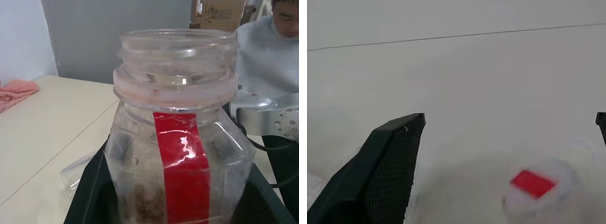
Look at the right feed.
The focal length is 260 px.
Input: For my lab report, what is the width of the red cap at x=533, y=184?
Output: 1.1cm.
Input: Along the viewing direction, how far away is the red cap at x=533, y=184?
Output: 13.0cm.
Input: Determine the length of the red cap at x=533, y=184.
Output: 1.7cm.
